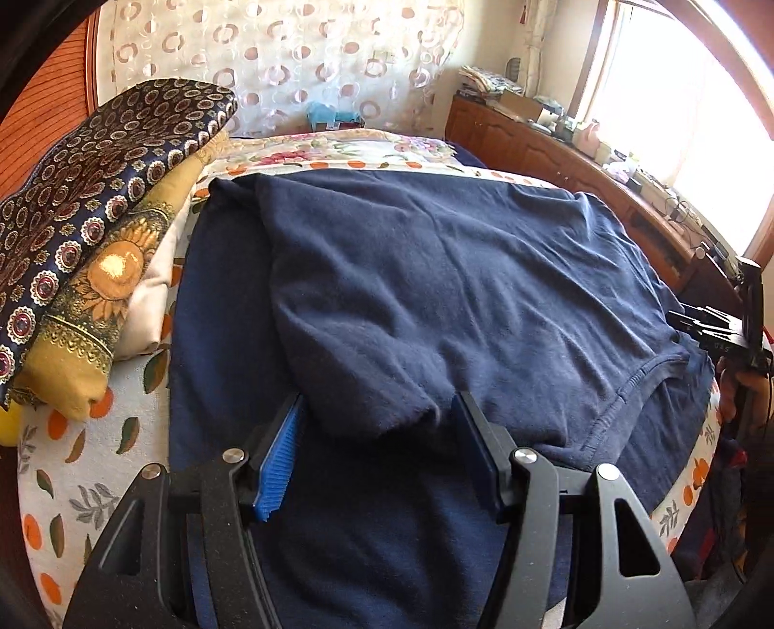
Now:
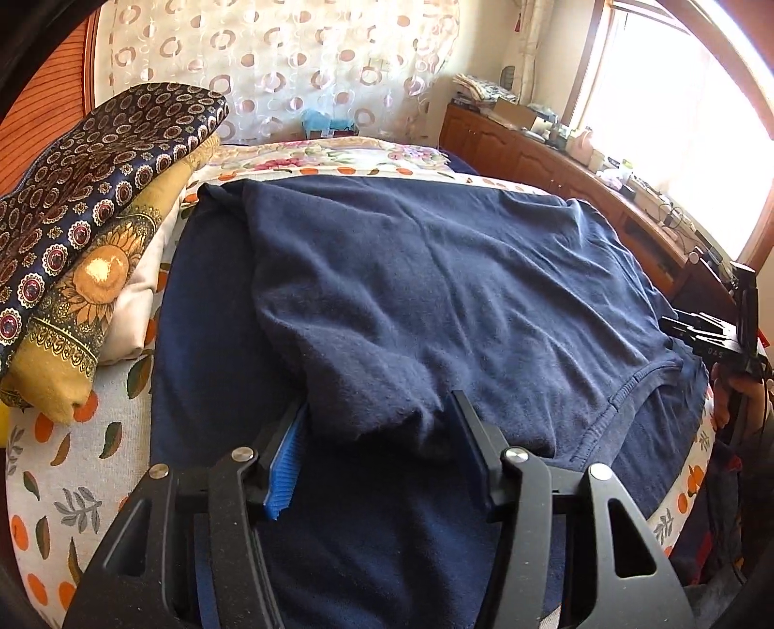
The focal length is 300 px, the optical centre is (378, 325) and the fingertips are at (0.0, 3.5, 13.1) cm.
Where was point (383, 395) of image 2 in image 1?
[400, 394]
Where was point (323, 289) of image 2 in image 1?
[341, 284]
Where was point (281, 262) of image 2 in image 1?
[298, 256]
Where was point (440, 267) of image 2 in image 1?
[454, 261]
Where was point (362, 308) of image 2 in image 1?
[380, 301]
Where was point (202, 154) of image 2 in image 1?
[212, 148]
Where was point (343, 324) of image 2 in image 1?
[362, 319]
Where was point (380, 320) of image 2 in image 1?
[398, 313]
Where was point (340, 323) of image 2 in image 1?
[359, 318]
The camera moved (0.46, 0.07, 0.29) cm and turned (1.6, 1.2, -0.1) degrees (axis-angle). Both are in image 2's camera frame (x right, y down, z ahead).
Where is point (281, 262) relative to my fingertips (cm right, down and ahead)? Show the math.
In image 1: (298, 256)
Lens distortion: small
Corrected for the turn = (298, 256) rotated by (-1.6, -1.2, 0.1) degrees = (292, 264)
Shift in x = 292 - 281 = 11 px
Pixels from centre = 292 - 378 = -86 px
Depth = (focal length · move right - pixels from centre · move ahead) / shift = (300 · 0.46 - (-86) · 0.29) / 11 = (138 - (-24.94)) / 11 = 162.94 / 11 = 14.8 cm
Right of the camera ≈ -5.1 cm
Down from the camera ≈ -3.3 cm
From the fingertips = (right, down, depth) - fingertips = (-5.1, -3.3, 14.8) - (0.0, 3.5, 13.1) = (-5.1, -6.8, 1.7) cm
Between the fingers? no
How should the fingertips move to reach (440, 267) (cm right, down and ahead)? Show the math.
In image 1: (454, 261)
Lens distortion: small
Corrected for the turn = (454, 261) rotated by (-1.6, -1.2, 0.1) degrees = (447, 270)
Shift in x = 447 - 440 = 7 px, too small to triangulate
Estimated depth ≈ 18.1 cm
Right of the camera ≈ 3.9 cm
Down from the camera ≈ -3.6 cm
From the fingertips = (right, down, depth) - fingertips = (3.9, -3.6, 18.1) - (0.0, 3.5, 13.1) = (3.9, -7.1, 5.0) cm
Between the fingers? no
